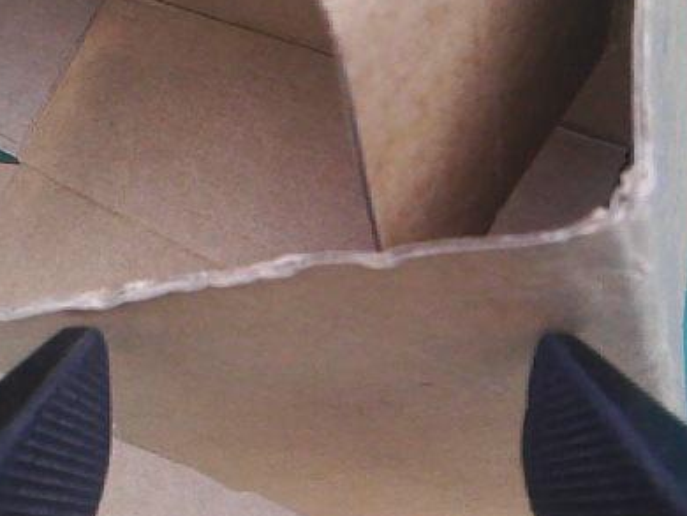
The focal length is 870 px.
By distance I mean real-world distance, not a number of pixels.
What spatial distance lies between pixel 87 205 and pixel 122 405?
0.622 feet

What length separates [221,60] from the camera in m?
0.347

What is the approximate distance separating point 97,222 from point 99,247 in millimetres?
11

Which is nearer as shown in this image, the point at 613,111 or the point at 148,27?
the point at 613,111

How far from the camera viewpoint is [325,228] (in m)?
0.309

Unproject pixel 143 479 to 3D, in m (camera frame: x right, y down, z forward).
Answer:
(-0.070, 0.077, 0.314)

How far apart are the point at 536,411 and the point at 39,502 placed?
0.063 m

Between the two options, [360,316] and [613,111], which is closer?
[360,316]

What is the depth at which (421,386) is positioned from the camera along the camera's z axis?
155 mm

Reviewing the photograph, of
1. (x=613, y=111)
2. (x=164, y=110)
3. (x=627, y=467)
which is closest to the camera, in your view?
(x=627, y=467)

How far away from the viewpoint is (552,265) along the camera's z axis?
10.7cm

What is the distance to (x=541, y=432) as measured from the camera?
0.386 feet

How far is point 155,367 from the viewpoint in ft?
0.508

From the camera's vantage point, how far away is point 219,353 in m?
0.146

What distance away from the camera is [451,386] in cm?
15.4

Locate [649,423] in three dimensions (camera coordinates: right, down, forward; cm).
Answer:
(3.2, 1.7, 9.7)

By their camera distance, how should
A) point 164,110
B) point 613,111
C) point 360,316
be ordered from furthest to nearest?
1. point 164,110
2. point 613,111
3. point 360,316

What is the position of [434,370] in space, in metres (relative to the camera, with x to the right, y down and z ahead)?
(0.015, 0.018, 0.147)

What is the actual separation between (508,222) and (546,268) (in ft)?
0.586

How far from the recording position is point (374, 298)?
0.120 meters

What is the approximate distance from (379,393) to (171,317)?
4.6cm

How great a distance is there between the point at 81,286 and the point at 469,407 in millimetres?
219

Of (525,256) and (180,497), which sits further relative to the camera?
(180,497)
